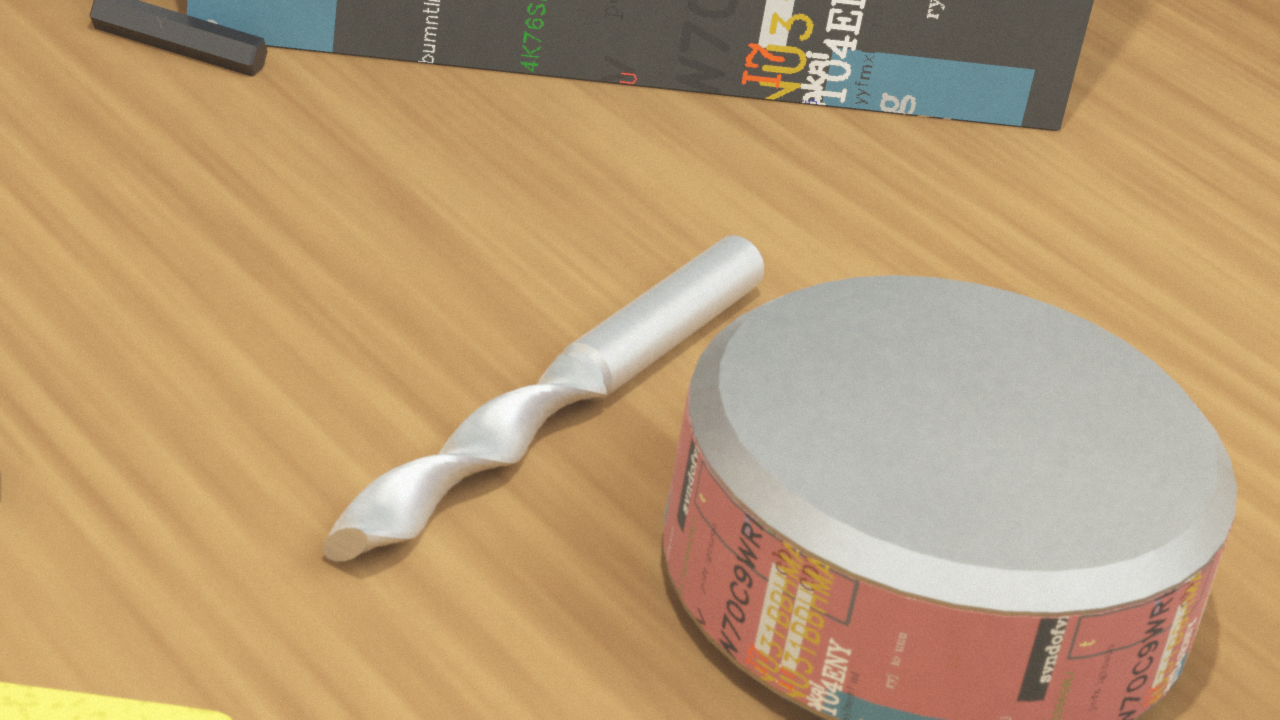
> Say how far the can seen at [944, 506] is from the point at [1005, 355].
Around 4.4 cm.
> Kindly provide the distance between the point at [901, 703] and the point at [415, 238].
Straight line: 15.2 cm.
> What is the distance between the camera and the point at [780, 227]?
About 50.9 cm from the camera.
